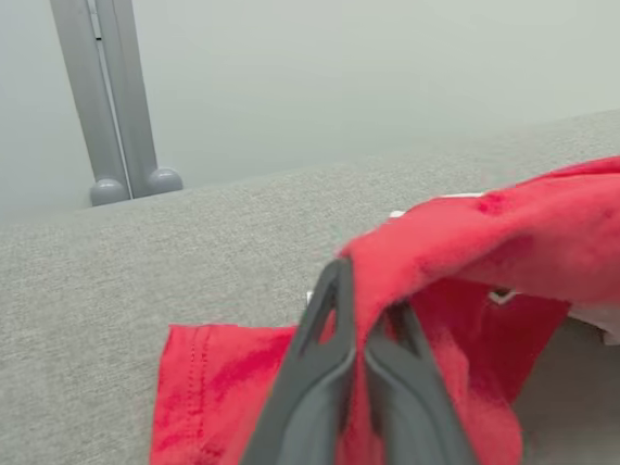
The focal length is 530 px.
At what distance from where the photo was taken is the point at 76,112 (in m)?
0.592

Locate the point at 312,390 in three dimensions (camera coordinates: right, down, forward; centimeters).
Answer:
(0.0, 2.2, 7.3)

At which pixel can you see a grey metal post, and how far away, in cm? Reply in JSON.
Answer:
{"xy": [113, 37], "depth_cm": 56.9}

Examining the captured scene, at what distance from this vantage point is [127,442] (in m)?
0.190

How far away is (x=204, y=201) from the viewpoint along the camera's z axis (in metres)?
0.357

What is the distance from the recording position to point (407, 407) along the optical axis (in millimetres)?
69

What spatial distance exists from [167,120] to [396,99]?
31.6 centimetres

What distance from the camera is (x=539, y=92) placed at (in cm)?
85.5

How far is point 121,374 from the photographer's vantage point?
21.6cm

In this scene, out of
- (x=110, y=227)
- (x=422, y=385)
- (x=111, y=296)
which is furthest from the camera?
(x=110, y=227)

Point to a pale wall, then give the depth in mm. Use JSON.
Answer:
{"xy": [407, 7], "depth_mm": 684}

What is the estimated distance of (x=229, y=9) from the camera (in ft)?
1.970

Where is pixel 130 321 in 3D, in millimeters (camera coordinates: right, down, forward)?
(-81, 40, 243)

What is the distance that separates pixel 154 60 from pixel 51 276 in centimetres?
38.7

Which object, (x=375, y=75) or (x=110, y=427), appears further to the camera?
(x=375, y=75)

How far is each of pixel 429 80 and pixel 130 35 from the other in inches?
15.84

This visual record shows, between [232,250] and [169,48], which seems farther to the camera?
[169,48]

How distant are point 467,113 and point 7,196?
0.635m

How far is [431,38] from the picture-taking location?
721 millimetres
